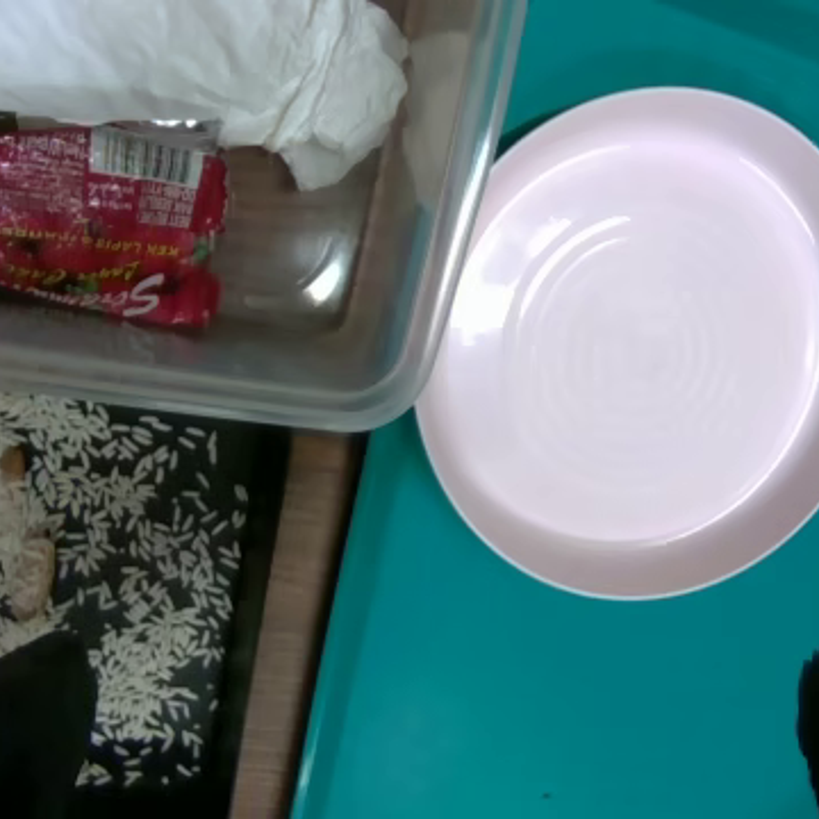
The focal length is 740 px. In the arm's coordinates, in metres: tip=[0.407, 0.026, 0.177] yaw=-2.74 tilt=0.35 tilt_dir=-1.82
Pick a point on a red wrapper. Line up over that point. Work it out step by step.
Red wrapper: at (76, 212)
Where the gripper would land: (340, 418)
Error right in the image ≈ -0.080 m
Error up in the image ≈ 0.070 m
Image right, in the arm's axes = (cos(yaw), sin(yaw)) = (cos(-2.74), sin(-2.74)) = (-0.920, -0.391)
Image up, in the arm's axes = (-sin(yaw), cos(yaw)) = (0.391, -0.920)
Move = error right × image right + error up × image up = -0.080 × (-0.920, -0.391) + 0.070 × (0.391, -0.920) = (0.101, -0.033) m
Goal = tip + move = (0.407, 0.026) + (0.101, -0.033) = (0.508, -0.007) m
Length of the move = √(0.101² + (-0.033)²) = 0.106 m
Lined up before moving (within 0.02 m)? 0.106 ≥ 0.02, so no
